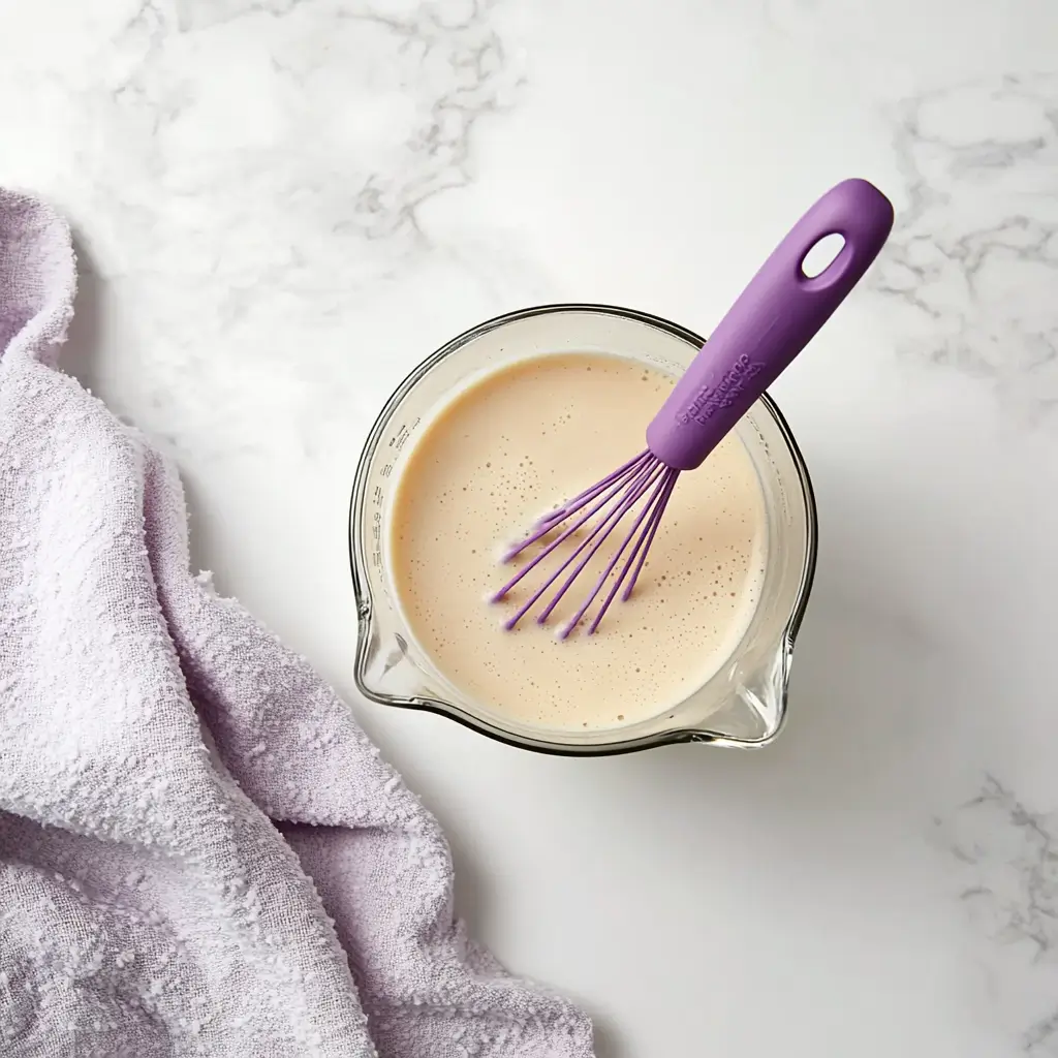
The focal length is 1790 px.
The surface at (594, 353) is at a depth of 0.505 meters.
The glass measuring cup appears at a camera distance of 0.503 meters.
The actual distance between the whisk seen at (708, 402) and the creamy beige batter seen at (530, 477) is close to 0.098 meters.
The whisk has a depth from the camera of 0.412 meters.
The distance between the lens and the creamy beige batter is 0.500 meters.
